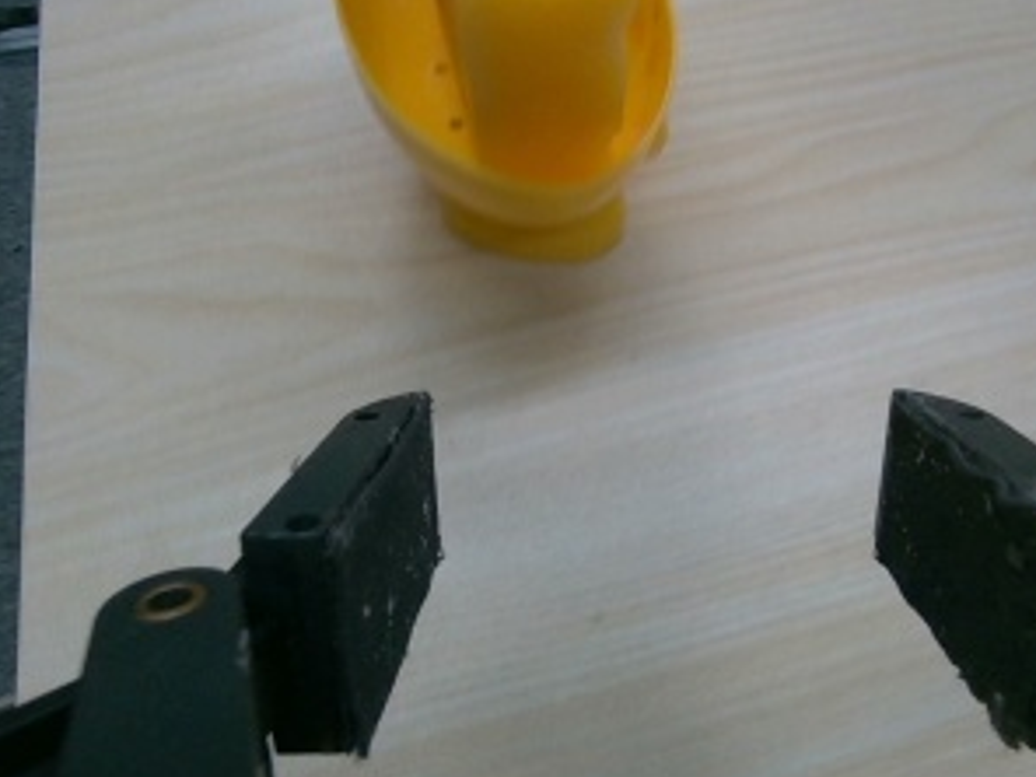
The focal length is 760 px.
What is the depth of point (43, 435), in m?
0.176
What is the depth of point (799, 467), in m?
0.187
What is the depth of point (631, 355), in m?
0.197
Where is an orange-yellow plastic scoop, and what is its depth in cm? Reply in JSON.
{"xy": [512, 57], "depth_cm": 13.1}
